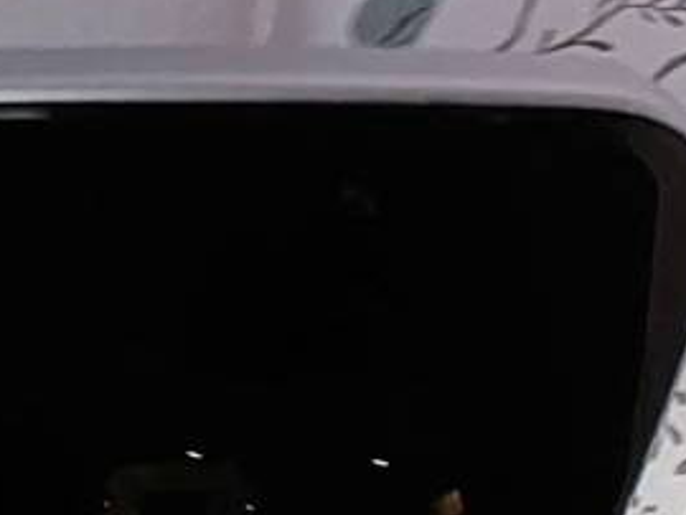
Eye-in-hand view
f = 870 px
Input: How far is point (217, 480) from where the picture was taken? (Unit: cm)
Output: 6.9
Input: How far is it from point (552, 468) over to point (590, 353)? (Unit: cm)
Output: 1.2
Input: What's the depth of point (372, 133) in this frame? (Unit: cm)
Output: 5.4
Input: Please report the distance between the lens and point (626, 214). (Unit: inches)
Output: 2.3
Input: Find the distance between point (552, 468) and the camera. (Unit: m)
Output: 0.070
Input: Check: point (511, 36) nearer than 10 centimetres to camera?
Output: no
